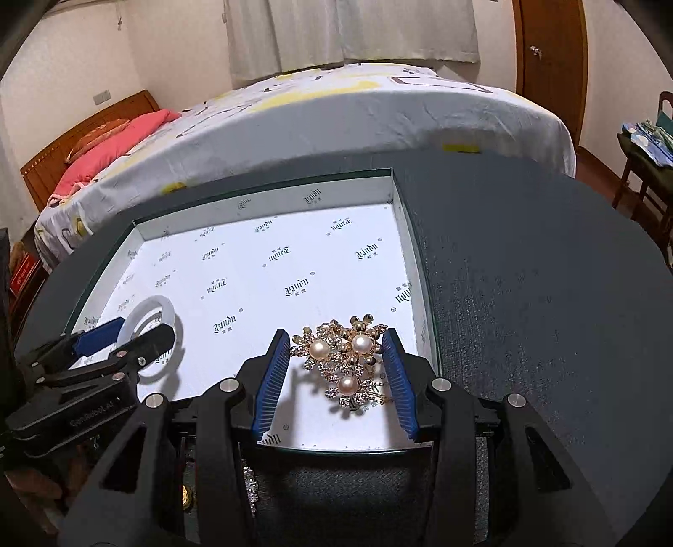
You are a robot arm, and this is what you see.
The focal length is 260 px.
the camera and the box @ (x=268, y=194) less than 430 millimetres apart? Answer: yep
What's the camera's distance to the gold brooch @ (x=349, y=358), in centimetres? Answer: ~12.4 centimetres
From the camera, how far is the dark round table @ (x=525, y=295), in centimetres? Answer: ~15.1 centimetres
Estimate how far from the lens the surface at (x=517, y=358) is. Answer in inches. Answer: ~4.8 inches
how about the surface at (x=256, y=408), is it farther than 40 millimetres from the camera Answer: yep
